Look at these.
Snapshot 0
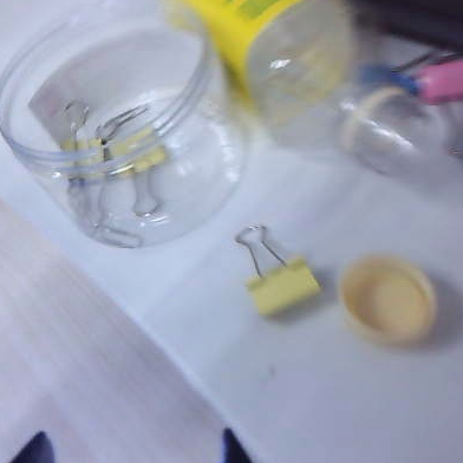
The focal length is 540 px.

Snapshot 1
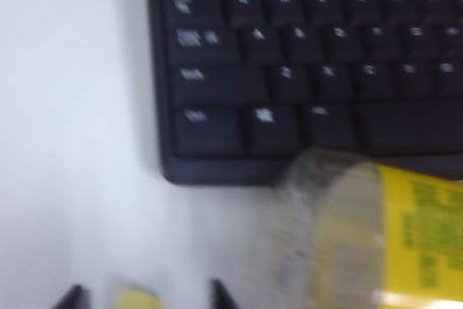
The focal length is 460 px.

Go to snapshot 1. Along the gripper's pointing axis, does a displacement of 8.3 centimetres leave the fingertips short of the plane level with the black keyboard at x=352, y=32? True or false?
true
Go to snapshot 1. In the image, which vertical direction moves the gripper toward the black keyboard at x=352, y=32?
up
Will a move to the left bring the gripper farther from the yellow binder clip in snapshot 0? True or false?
true
